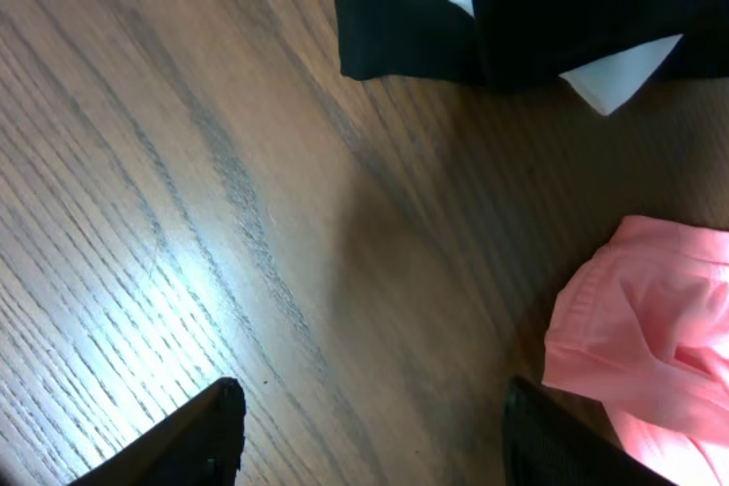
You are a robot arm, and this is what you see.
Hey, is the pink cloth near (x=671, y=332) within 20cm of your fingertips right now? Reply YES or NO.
YES
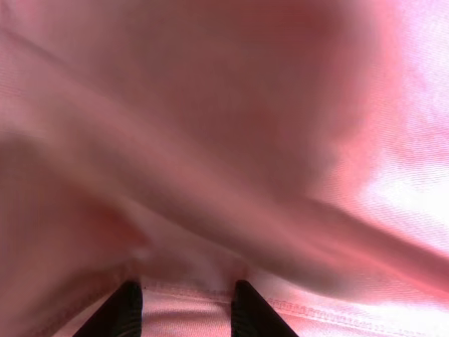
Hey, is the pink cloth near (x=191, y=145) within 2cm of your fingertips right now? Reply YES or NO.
NO
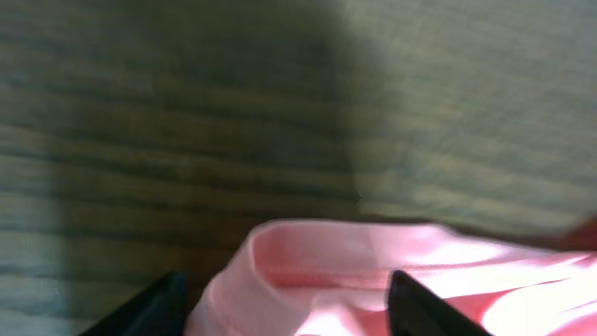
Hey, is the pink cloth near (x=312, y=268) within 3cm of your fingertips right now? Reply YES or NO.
YES
